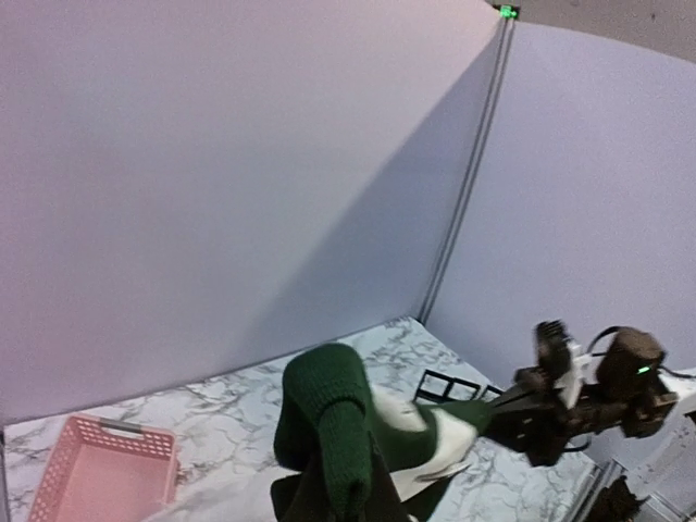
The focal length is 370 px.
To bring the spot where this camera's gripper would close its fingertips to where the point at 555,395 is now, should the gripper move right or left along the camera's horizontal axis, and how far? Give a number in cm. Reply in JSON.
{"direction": "right", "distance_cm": 20.9}

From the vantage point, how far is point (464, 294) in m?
1.053

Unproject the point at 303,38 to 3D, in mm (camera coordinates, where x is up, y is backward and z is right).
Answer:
(354, -534, -67)

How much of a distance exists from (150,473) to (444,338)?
2.984 ft

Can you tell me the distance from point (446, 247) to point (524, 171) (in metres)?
0.327

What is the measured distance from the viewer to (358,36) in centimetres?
58.7

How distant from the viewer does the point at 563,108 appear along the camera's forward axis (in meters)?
0.737

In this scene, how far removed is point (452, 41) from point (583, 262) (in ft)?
1.959

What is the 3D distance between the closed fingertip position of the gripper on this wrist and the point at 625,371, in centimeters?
35.2

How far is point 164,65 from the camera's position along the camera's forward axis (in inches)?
16.89

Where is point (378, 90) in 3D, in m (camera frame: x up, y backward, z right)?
(0.322, -0.676, 0.067)

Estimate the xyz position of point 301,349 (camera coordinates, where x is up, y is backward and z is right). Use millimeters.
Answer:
(-234, -895, -107)

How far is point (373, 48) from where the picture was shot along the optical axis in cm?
61.9

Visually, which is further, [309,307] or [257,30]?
[309,307]

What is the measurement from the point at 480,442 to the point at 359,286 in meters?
0.474

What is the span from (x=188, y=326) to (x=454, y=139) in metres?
0.752

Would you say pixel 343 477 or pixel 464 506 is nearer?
pixel 343 477

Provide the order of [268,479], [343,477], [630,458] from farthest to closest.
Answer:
1. [630,458]
2. [268,479]
3. [343,477]

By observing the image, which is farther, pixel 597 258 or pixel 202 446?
pixel 597 258

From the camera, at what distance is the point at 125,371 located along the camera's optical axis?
23.91 inches

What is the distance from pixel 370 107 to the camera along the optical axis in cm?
68.1

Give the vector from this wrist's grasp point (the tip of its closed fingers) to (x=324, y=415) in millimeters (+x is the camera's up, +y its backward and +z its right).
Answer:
(16, 13, -5)

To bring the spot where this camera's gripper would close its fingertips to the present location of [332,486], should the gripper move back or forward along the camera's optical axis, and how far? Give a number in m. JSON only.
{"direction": "back", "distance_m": 0.030}

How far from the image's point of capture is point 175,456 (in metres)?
0.505

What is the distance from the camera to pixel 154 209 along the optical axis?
1.713 ft

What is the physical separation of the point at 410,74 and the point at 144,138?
0.529 meters

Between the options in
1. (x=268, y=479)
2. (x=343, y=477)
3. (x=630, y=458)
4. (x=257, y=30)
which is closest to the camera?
(x=343, y=477)
